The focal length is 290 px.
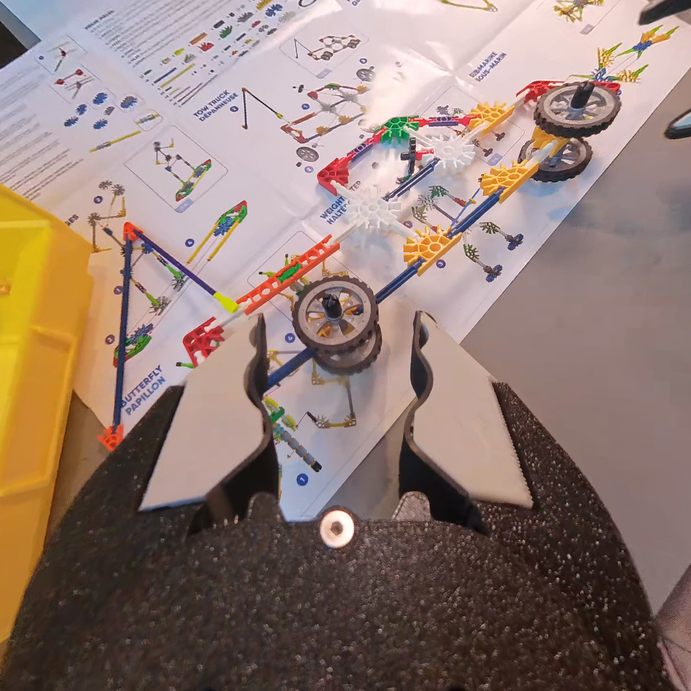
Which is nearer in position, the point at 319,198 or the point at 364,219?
the point at 364,219

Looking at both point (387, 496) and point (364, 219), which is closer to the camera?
point (387, 496)

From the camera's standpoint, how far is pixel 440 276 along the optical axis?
0.670 feet

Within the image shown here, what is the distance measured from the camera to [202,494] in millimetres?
61

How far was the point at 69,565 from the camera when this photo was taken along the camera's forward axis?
50 mm

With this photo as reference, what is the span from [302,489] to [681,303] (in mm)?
280

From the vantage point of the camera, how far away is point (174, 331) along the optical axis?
0.639ft

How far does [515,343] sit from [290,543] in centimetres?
19.1

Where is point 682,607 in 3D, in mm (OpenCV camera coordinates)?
(187, 145, 161)

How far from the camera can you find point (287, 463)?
6.90 inches

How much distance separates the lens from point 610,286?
0.660 ft

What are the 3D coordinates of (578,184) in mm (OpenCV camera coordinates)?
(178, -123, 222)

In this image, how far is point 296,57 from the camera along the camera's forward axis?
0.25 metres

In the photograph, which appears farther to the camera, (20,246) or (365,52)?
(365,52)

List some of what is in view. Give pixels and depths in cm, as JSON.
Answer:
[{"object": "instruction sheet", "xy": [239, 112], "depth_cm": 23.9}, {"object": "rod-and-connector model", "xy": [373, 209], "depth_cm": 20.1}]

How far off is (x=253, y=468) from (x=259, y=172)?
0.23 m

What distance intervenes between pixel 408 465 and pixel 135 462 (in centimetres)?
6.6

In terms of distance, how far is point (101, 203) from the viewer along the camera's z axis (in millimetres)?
218
